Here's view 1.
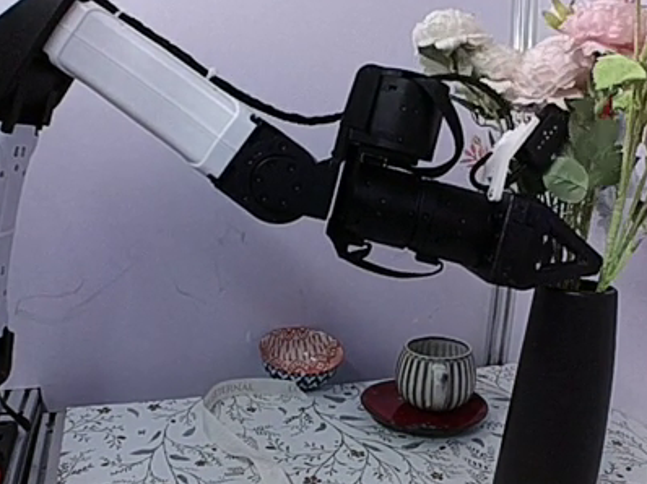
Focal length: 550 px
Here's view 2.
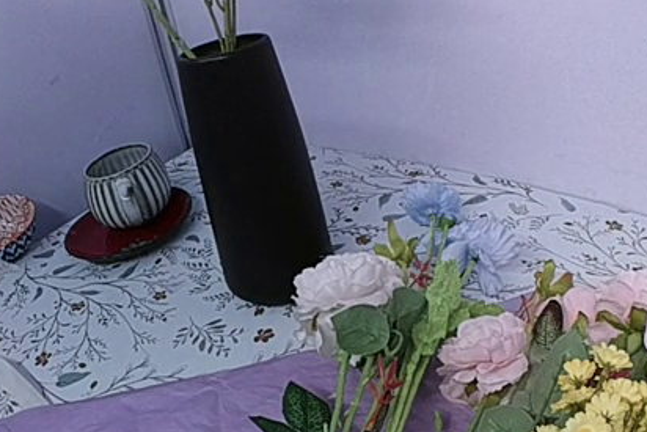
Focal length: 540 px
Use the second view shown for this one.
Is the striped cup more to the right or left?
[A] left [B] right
A

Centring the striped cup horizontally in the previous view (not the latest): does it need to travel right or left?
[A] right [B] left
B

